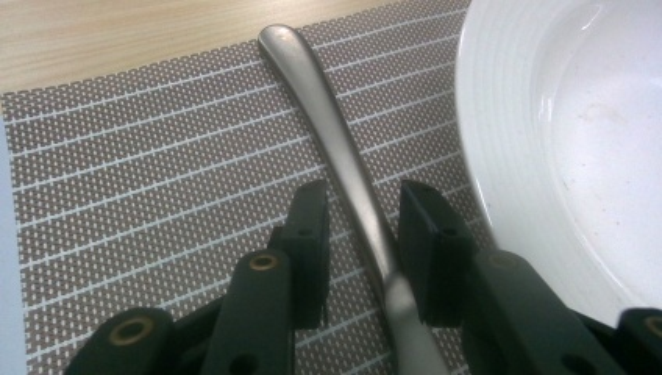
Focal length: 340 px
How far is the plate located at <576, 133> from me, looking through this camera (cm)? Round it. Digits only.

12

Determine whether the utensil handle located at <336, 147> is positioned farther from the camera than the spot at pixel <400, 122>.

No.

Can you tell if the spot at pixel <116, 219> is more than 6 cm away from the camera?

Yes.

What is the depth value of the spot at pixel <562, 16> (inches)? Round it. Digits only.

5

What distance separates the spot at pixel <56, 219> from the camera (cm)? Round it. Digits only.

10

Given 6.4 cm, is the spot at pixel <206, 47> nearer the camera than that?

No.

